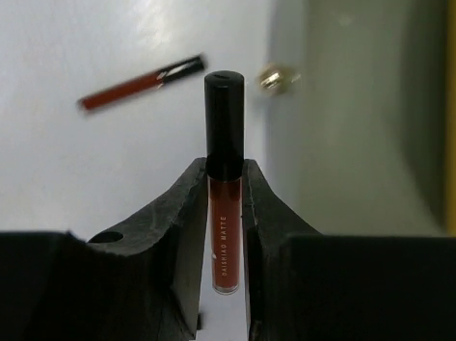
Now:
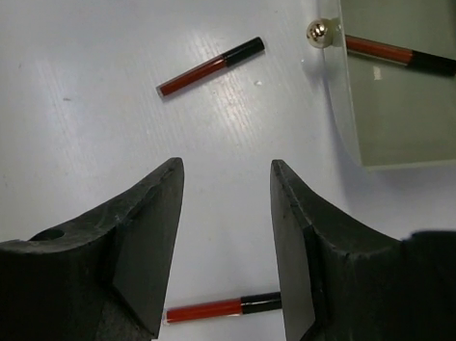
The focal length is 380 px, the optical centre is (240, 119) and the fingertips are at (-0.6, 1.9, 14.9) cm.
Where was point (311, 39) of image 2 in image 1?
[262, 85]
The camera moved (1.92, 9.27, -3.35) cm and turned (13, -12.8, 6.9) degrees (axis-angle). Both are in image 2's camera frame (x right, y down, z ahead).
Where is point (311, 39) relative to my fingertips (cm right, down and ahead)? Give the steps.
Match in image 1: (262, 85)
Lens distortion: small
With the camera's turn undone = (262, 85) rotated by (-13, 12.8, -6.9) degrees = (351, 164)
Shift in y = 164 - 39 = 125 px
Pixels from centre = 164 - 119 = 45 px
Depth = (focal length · move down - pixels from centre · move ahead) / shift = (380 · 9.27 - 45 · (-3.35)) / 125 = (3522.6 - (-150.75)) / 125 = 3673.35 / 125 = 29.4 cm
Right of the camera ≈ 5.6 cm
Down from the camera ≈ -6.3 cm
Offset = (right, down, depth) - fingertips = (5.6, -6.3, 29.4) - (-0.6, 1.9, 14.9) = (6.2, -8.2, 14.5) cm
Would closing now pinch that exact spot? no
